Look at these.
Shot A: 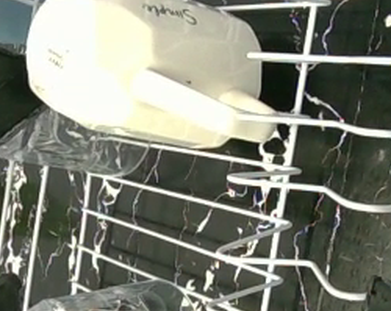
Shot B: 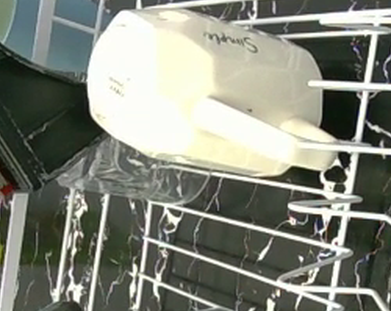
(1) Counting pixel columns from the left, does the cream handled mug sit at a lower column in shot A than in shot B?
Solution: yes
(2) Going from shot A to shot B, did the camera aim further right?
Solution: no
